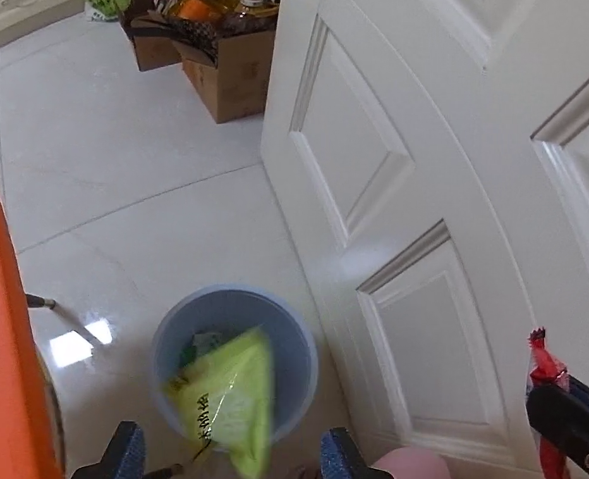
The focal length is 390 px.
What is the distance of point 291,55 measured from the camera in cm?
59.9

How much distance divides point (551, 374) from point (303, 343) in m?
0.47

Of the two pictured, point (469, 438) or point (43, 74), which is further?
point (43, 74)

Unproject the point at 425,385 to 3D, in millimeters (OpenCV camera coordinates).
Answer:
(180, 183, 480)

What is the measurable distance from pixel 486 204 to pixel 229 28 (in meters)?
0.70

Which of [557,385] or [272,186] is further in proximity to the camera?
[272,186]

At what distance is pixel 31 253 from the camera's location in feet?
2.63

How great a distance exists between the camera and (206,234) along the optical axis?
0.89m

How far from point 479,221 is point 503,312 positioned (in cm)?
7.9

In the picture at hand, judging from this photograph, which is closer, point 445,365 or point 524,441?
point 524,441

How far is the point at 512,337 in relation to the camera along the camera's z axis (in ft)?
0.98

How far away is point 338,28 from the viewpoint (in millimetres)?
437

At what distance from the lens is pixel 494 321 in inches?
12.62

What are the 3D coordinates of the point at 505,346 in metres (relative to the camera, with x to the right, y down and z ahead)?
(0.192, 0.082, 0.309)

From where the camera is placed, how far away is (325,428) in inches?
30.37

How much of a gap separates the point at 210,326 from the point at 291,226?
309 millimetres

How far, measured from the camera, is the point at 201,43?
31.01 inches

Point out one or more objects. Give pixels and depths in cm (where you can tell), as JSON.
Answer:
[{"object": "blue bin", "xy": [295, 345], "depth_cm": 60.3}, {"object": "white panelled door", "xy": [481, 143], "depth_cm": 29.1}, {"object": "yellow-green snack bag", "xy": [229, 398]}, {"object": "red wrapper", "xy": [545, 362], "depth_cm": 13.1}]
